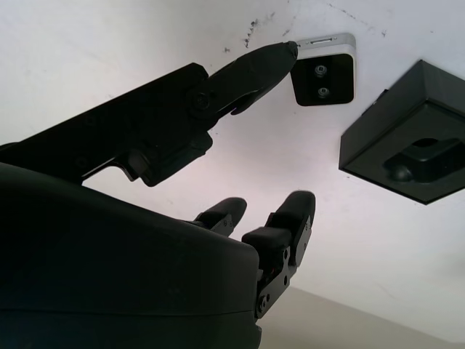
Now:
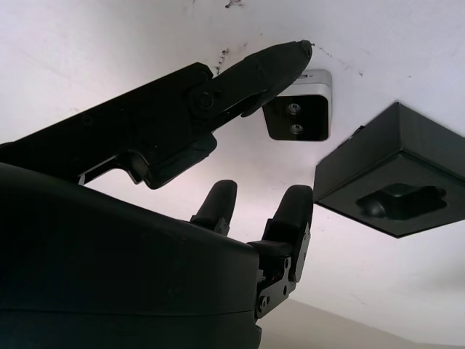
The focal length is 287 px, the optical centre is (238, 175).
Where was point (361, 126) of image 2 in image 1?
[385, 90]
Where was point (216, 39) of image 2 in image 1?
[245, 11]
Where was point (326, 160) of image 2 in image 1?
[351, 129]
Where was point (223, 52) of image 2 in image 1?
[252, 24]
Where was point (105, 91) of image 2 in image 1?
[140, 74]
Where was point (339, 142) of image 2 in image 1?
[363, 108]
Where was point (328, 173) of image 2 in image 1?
[354, 139]
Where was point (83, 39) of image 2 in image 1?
[123, 23]
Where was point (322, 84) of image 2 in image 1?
[347, 44]
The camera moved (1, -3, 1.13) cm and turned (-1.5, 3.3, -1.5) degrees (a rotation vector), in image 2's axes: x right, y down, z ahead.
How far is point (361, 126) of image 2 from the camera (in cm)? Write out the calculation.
In image 1: (385, 90)
Lens distortion: small
Corrected for the turn = (385, 90) rotated by (1.5, -3.3, 1.5) degrees = (368, 88)
Parallax in y = 88 - 126 = -38 px
Pixels from centre = 88 - 175 = -87 px
Depth = (focal length · move down - pixels from centre · move ahead) / parallax = (287 · (-3) - (-87) · 1.13) / (-38) = (-861 - (-98.31)) / (-38) = -762.69 / (-38) = 20.1 cm
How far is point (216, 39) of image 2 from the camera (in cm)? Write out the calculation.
In image 1: (245, 11)
Lens distortion: small
Corrected for the turn = (245, 11) rotated by (1.5, -3.3, 1.5) degrees = (233, 1)
Parallax in y = 1 - 39 = -38 px
Pixels from centre = 1 - 175 = -174 px
Depth = (focal length · move down - pixels from centre · move ahead) / parallax = (287 · (-3) - (-174) · 1.13) / (-38) = (-861 - (-196.62)) / (-38) = -664.38 / (-38) = 17.5 cm
